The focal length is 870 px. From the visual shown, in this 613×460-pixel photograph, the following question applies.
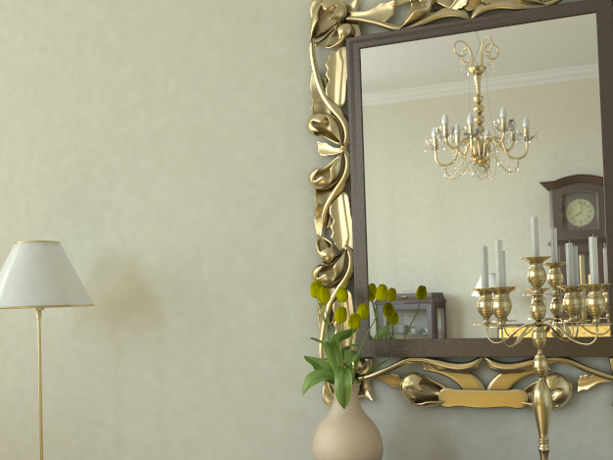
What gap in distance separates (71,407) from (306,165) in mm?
1309

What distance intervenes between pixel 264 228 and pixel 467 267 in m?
0.73

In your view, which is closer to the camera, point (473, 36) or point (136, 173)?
point (473, 36)

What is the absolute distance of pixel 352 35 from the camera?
9.57 feet

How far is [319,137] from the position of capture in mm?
2969

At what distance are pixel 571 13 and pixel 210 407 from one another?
175 centimetres

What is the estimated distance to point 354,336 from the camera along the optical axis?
9.30 feet

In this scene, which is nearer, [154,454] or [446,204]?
[446,204]

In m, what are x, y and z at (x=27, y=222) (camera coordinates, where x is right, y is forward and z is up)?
(-1.10, 3.41, 0.03)

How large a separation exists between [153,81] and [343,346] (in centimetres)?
122

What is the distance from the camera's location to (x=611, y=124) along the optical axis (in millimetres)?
2570

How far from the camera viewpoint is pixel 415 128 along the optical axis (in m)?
2.79

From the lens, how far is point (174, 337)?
123 inches

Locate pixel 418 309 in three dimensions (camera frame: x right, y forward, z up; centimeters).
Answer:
(35, 275, -25)

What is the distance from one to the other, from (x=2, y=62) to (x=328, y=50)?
1406mm

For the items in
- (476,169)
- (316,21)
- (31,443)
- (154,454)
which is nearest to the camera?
(476,169)

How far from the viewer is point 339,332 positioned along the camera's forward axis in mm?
2607

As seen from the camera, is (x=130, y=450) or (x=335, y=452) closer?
(x=335, y=452)

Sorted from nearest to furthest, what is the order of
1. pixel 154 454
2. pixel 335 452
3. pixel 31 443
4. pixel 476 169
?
pixel 335 452 → pixel 476 169 → pixel 154 454 → pixel 31 443

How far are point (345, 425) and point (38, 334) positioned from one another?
116 centimetres

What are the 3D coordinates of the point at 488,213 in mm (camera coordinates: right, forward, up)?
(557, 2690, 50)

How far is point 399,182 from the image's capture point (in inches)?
110

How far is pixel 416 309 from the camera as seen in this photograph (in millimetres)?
2752
